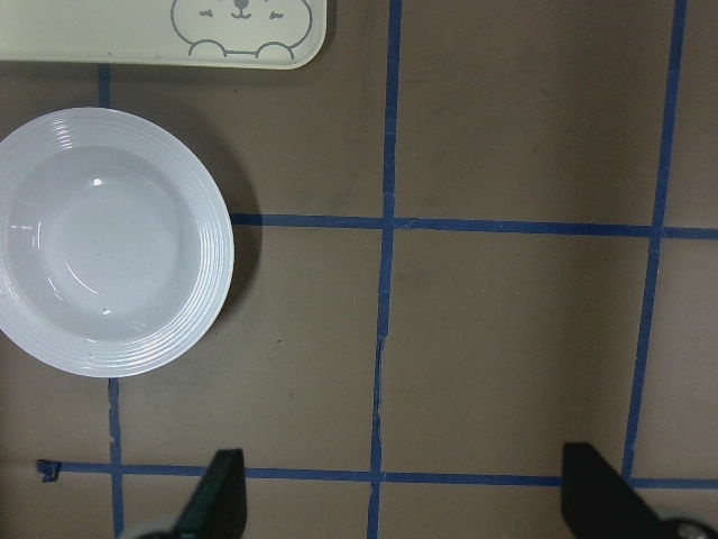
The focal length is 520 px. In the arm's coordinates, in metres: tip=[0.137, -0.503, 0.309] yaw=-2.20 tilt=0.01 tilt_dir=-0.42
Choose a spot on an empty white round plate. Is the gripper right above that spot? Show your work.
Empty white round plate: pixel (107, 240)
Where the gripper would land: (377, 306)
Offset right in the image: about -0.234 m
Offset up in the image: about 0.062 m
Image right, in the arm's axes = (cos(yaw), sin(yaw)) = (cos(-2.20), sin(-2.20)) = (-0.589, -0.808)
Image up, in the arm's axes = (-sin(yaw), cos(yaw)) = (0.808, -0.589)
Move = offset right * image right + offset up * image up = -0.234 * (-0.589, -0.808) + 0.062 * (0.808, -0.589) = (0.188, 0.153) m
Goal = tip + move = (0.137, -0.503) + (0.188, 0.153) = (0.325, -0.350) m
Distance to move = sqrt(0.188^2 + 0.153^2) = 0.242 m
Lined up (within 0.02 m)? 0.242 >= 0.02, so no
